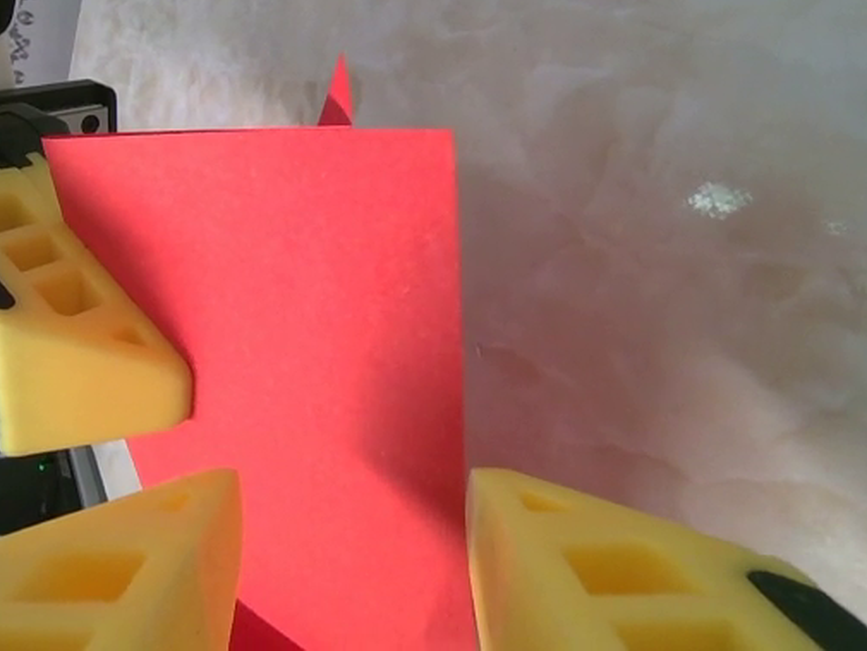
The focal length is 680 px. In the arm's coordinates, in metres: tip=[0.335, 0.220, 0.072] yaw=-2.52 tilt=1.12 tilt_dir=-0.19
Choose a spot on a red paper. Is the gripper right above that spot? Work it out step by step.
Red paper: pixel (289, 255)
Where the gripper would land: (616, 480)
Offset right in the image ≈ -0.005 m
Offset up in the image ≈ 0.036 m
Image right, in the arm's axes = (cos(yaw), sin(yaw)) = (cos(-2.52), sin(-2.52)) = (-0.813, -0.582)
Image up, in the arm's axes = (-sin(yaw), cos(yaw)) = (0.582, -0.813)
Move = offset right × image right + offset up × image up = -0.005 × (-0.813, -0.582) + 0.036 × (0.582, -0.813) = (0.025, -0.026) m
Target = tip + move = (0.335, 0.220) + (0.025, -0.026) = (0.360, 0.194) m
Distance to move = √(0.025² + (-0.026)²) = 0.036 m
Lined up (within 0.02 m)? 0.036 ≥ 0.02, so no
